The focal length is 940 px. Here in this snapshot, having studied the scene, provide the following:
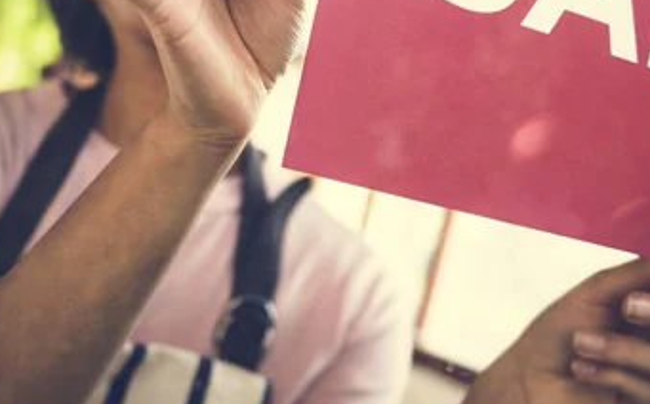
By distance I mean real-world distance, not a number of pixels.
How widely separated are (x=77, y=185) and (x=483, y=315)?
42 cm

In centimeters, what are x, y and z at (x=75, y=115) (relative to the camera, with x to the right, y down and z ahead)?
(-24, -8, 91)

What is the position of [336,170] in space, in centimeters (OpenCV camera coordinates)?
(1, -2, 52)

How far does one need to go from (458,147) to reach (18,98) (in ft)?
1.77

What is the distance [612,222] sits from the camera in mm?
578

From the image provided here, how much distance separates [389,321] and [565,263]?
18 cm

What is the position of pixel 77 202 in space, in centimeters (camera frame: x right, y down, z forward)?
(-16, 0, 60)

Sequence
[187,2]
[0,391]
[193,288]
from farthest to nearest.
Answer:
[193,288] > [0,391] > [187,2]

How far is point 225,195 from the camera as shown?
2.99ft

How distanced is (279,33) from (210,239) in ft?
1.16

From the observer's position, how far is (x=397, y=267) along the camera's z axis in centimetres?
96

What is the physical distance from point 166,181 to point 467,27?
7.9 inches

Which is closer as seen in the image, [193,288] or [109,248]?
[109,248]

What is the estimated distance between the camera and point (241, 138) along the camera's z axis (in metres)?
0.57

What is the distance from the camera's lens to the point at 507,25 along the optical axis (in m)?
0.54

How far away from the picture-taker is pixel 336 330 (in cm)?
92

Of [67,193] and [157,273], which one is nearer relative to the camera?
[157,273]

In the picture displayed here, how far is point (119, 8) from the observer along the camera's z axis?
2.92 ft

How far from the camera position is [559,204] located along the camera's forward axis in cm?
57

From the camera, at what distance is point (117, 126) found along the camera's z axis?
0.91 metres

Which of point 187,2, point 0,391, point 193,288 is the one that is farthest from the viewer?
point 193,288

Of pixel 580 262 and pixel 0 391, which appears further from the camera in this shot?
pixel 580 262

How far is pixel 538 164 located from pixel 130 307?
0.88 feet
